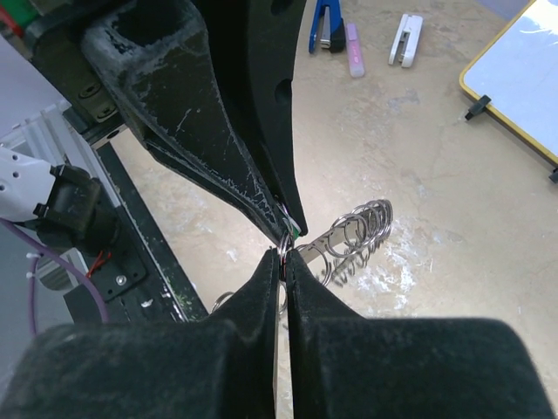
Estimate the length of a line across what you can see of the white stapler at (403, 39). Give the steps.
Actual span ~ 3.8 cm
Edges: (395, 37), (417, 43)
Span in the image = sqrt((417 - 395)**2 + (43 - 37)**2) = 23 px
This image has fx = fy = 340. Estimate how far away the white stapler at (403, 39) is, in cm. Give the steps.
Depth = focal length * actual span / span in the image = 340 * 3.8 / 23 = 56.2 cm
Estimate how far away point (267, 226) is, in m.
0.146
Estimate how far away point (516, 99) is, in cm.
49.5
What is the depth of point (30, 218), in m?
0.366
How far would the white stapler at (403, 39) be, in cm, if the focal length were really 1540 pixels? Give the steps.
Depth = focal length * actual span / span in the image = 1540 * 3.8 / 23 = 254.4 cm
